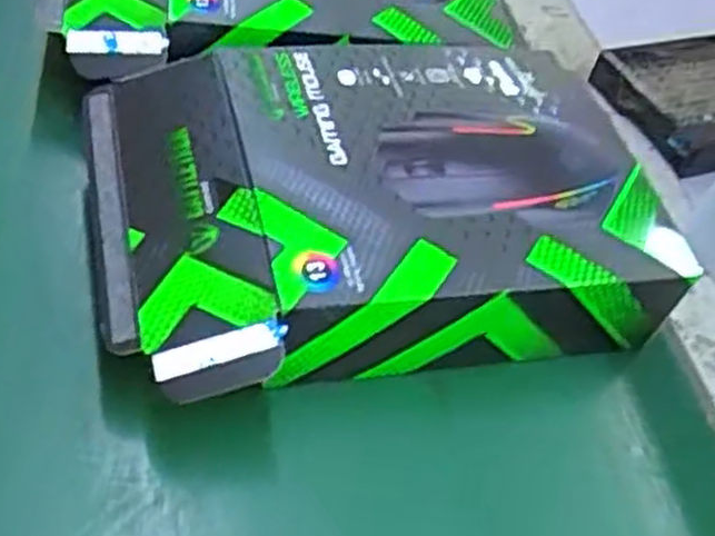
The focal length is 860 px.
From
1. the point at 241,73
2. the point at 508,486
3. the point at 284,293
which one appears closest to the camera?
the point at 284,293

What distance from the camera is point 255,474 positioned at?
352mm

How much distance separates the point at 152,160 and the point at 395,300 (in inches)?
4.95

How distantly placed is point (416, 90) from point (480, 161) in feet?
0.17

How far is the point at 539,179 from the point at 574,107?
6.3 cm

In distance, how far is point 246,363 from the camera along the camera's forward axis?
1.010ft

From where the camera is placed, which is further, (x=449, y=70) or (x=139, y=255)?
(x=449, y=70)

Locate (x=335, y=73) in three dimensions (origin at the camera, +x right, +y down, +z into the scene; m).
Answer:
(-0.011, -0.092, 0.407)

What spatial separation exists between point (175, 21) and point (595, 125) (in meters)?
0.21

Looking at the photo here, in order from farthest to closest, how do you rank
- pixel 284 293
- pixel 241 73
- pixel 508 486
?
pixel 241 73 → pixel 508 486 → pixel 284 293

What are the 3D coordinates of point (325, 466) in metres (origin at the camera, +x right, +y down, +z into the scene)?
(-0.014, 0.081, 0.355)

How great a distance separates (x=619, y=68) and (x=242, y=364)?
336 millimetres

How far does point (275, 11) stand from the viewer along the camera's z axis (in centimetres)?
43.4

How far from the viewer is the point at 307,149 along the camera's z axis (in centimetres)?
36.9

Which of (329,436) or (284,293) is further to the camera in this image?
(329,436)

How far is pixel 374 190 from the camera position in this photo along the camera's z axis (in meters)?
0.36

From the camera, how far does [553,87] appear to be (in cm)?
43.2

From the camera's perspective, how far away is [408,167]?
0.37 metres

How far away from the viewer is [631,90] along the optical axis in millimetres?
521

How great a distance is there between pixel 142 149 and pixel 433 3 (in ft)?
0.61

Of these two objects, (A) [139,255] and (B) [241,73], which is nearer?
(A) [139,255]

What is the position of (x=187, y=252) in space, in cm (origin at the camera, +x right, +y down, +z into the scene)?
(-6.8, -0.6, 33.8)

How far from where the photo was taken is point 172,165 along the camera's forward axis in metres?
0.37
